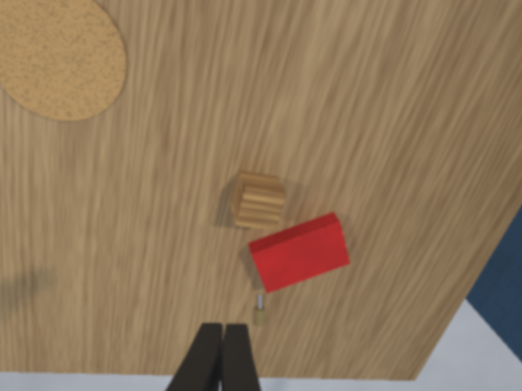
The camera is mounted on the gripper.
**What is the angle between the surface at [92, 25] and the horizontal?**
~0°.

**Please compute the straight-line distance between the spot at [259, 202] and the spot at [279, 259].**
~76mm.

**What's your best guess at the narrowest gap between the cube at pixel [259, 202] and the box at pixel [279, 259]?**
~26mm.

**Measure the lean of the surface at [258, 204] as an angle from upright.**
~90°.

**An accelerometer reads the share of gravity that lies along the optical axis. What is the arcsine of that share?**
~60°.

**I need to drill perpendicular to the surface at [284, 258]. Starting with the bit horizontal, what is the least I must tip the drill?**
~90°.

